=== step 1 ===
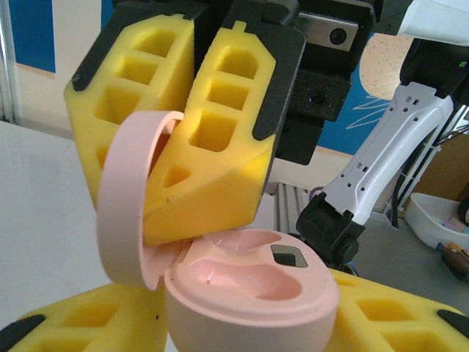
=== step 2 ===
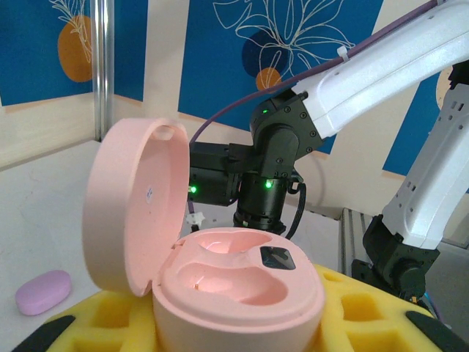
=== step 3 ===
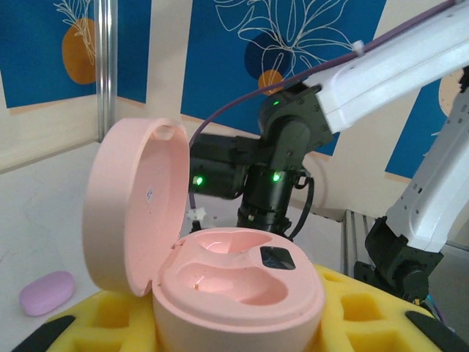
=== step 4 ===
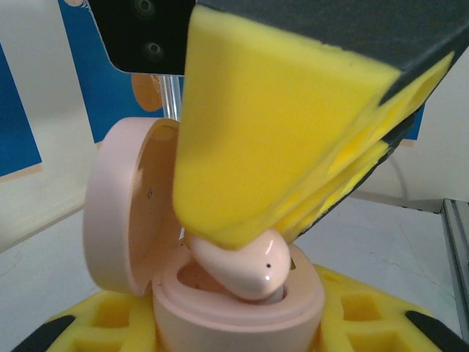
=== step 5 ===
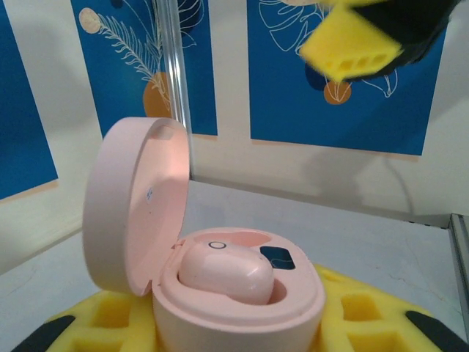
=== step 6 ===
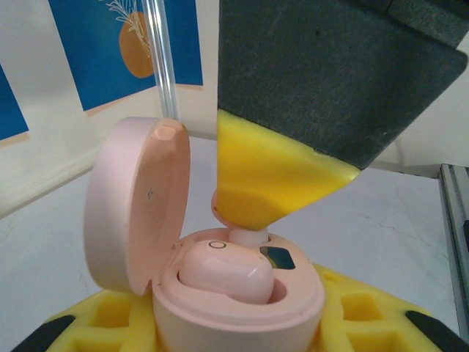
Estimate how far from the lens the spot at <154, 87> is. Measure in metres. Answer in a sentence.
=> It's 0.846 m away.
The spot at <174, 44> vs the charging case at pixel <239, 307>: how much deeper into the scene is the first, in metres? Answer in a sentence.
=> It's 0.748 m deeper.
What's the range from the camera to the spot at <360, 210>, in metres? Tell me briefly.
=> 0.498 m or so.
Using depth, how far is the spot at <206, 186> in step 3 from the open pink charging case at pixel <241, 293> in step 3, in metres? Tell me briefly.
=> Close to 0.249 m.
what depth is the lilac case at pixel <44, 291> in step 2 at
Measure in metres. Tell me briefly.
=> 0.348 m from the camera.
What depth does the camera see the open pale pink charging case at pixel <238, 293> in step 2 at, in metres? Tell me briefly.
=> 0.071 m from the camera.
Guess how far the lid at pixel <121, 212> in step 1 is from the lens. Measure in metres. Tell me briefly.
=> Looks like 0.054 m.
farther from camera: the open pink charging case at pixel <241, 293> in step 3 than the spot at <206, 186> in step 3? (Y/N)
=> N.
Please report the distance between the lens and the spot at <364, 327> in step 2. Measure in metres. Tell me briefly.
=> Around 0.063 m.
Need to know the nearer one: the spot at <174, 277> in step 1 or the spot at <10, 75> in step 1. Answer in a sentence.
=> The spot at <174, 277> in step 1 is closer to the camera.
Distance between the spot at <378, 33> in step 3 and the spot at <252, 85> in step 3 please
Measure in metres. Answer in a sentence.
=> I get 0.289 m.
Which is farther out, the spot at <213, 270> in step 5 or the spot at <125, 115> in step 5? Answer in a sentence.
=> The spot at <125, 115> in step 5 is the more distant one.
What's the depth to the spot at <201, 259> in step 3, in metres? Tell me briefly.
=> Estimated at 0.079 m.
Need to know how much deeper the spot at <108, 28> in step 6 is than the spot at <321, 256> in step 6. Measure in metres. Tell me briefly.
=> Estimated 0.262 m.
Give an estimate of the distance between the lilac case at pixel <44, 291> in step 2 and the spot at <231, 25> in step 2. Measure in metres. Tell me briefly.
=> Estimated: 0.628 m.
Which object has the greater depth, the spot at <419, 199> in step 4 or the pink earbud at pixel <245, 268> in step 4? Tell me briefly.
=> The spot at <419, 199> in step 4, I'd say.
